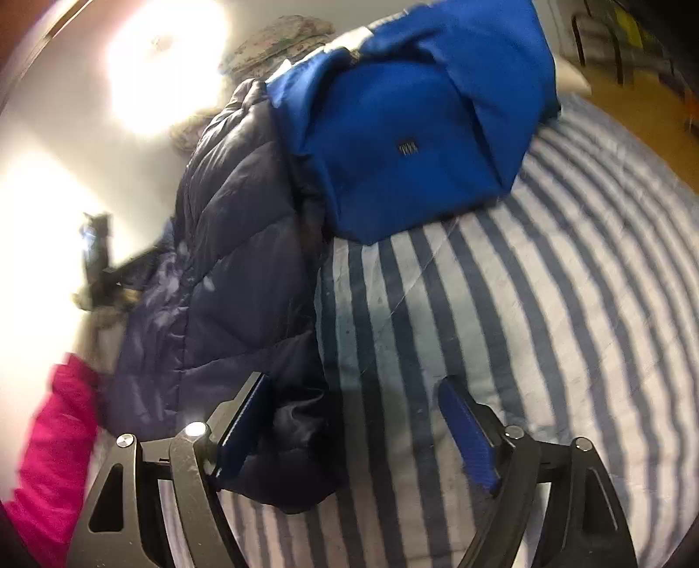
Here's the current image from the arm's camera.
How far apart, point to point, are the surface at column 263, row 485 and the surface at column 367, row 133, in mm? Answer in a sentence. A string stretched from the surface at column 263, row 485 to the surface at column 367, row 133 would measure 204 millimetres.
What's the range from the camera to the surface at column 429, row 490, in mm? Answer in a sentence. From the lens, the surface at column 429, row 490 is about 97 millimetres away.
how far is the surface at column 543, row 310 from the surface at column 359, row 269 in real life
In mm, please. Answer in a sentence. The vector from the surface at column 359, row 269 to the surface at column 543, row 310 has a length of 114 millimetres.
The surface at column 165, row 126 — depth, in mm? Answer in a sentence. The depth of the surface at column 165, row 126 is 747 millimetres.
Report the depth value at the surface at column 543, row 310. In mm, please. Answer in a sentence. The z-distance from the camera to the surface at column 543, row 310 is 104 millimetres.
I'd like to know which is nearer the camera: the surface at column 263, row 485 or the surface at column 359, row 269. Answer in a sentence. Of the two, the surface at column 263, row 485 and the surface at column 359, row 269, the one nearest the camera is the surface at column 263, row 485.
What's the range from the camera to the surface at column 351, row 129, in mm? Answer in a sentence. The z-distance from the camera to the surface at column 351, row 129 is 153 millimetres.
